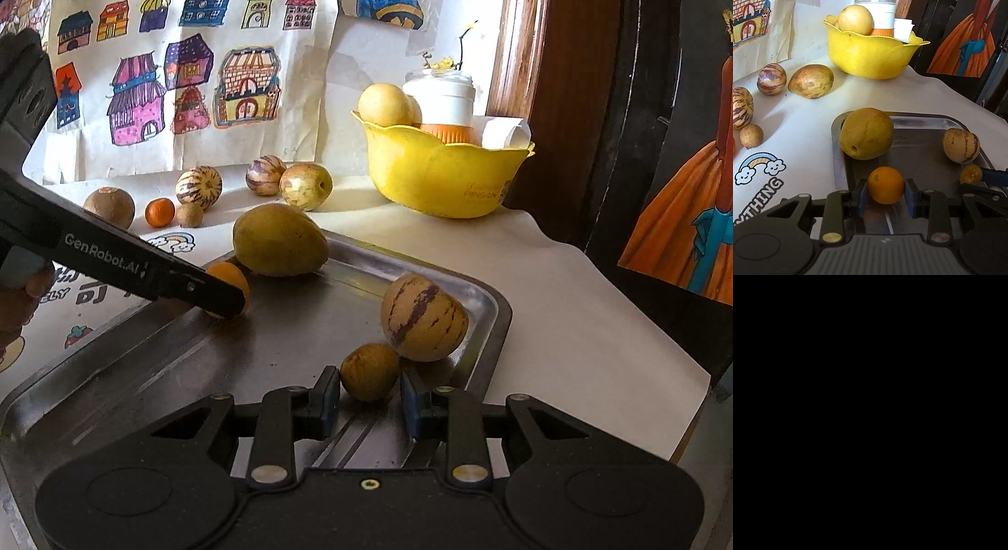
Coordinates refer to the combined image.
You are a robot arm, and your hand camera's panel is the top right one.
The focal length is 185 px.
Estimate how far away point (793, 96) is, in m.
0.252
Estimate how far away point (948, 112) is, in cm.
34.6
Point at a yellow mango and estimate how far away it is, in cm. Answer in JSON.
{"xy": [866, 134], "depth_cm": 16.9}
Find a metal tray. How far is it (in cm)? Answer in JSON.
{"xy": [924, 126], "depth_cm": 27.3}
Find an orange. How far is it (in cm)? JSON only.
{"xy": [886, 185], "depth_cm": 14.5}
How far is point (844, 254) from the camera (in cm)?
4.9
